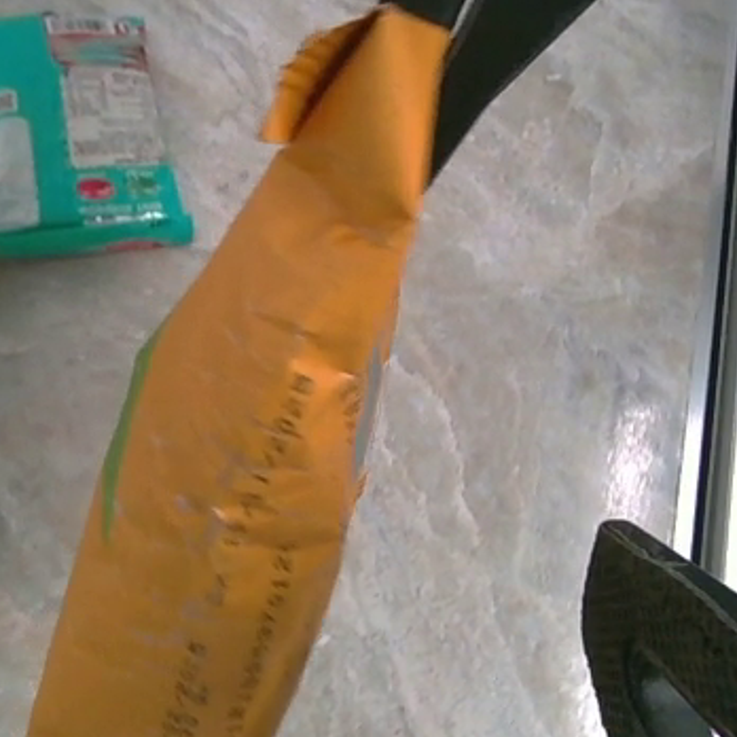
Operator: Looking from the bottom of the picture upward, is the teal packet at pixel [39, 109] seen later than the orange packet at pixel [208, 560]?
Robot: Yes.
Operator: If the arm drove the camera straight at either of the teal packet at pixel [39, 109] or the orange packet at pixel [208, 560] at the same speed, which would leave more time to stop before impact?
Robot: The teal packet.
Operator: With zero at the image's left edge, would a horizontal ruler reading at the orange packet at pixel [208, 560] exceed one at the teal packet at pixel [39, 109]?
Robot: Yes.
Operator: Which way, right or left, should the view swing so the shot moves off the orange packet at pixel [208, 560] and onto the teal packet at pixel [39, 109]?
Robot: Left.
